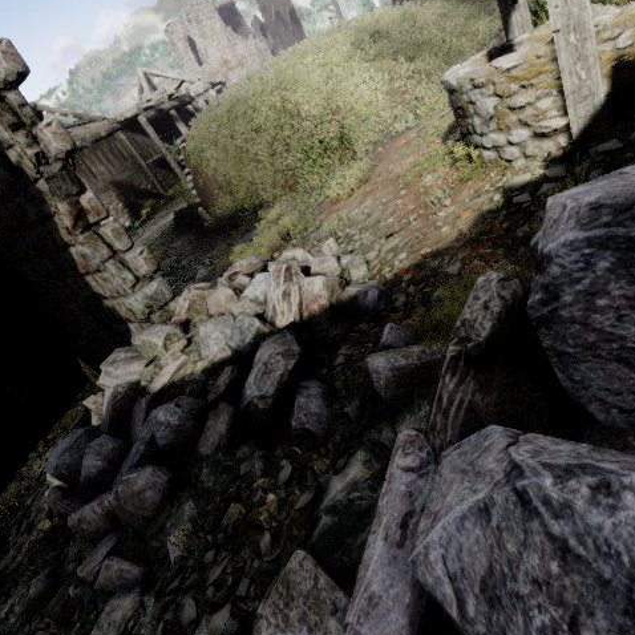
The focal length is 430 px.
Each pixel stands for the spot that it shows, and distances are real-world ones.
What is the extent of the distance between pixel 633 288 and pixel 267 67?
13.9m

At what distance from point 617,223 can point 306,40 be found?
15003mm

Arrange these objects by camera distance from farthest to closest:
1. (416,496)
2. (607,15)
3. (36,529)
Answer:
(36,529), (607,15), (416,496)

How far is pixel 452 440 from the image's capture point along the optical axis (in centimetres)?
165

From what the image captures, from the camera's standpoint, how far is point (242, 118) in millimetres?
11945

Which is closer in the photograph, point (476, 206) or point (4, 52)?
point (476, 206)

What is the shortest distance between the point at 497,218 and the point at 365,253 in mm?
1552

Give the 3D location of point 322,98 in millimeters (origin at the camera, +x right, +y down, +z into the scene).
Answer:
(118, -5478, 10136)

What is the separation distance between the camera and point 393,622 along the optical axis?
141 cm

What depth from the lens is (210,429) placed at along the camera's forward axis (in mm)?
3589

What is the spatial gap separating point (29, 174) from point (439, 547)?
571cm

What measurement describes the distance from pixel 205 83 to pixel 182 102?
20.9ft

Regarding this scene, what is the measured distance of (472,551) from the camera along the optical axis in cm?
106

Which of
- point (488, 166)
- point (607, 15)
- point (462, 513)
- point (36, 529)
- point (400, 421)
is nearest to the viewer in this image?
point (462, 513)

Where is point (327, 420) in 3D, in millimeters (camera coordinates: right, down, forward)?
(76, 706, 3072)

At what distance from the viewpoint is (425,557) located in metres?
1.14

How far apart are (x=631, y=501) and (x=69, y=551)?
460 centimetres

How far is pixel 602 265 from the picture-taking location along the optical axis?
129cm

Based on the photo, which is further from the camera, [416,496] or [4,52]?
[4,52]

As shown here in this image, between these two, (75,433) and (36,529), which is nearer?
(75,433)

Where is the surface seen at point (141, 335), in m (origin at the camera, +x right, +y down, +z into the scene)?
(-2.00, 0.17, 4.97)

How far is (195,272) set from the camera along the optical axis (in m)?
11.4

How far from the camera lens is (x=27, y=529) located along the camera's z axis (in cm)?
532
